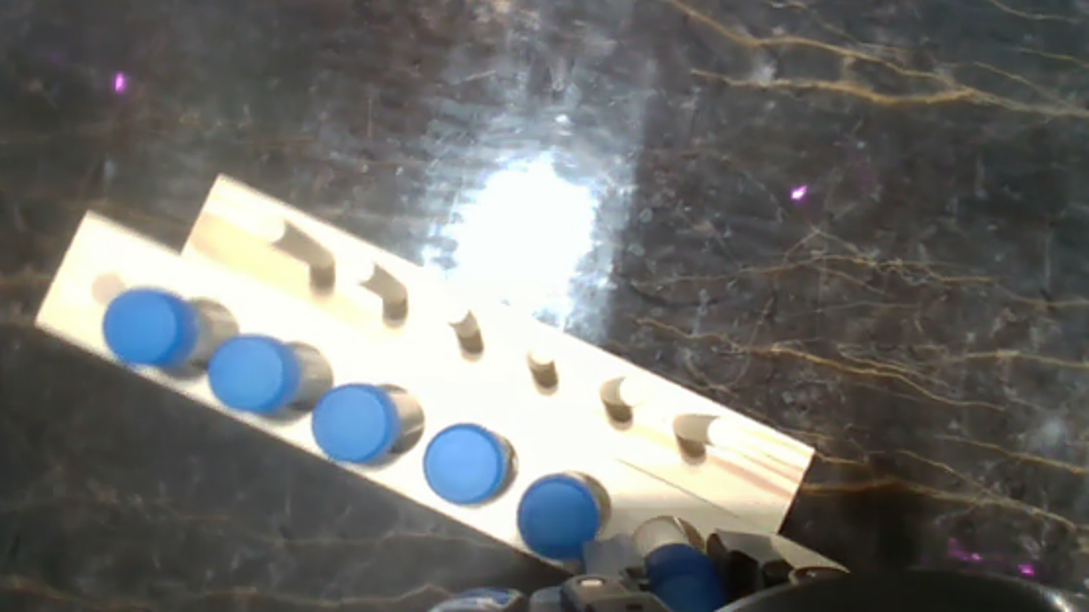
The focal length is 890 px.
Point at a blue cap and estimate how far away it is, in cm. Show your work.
Position in the image: (152, 316)
Opposite edges: (150, 289), (150, 363)
Size in pixels = 363 - 289 = 74 px
True size: about 1.8 cm
Distance from the camera = focal length * true size / size in pixels = 890 * 1.8 / 74 = 21.6 cm
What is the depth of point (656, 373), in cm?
33.0
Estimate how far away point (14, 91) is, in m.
0.337
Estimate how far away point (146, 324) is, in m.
0.218
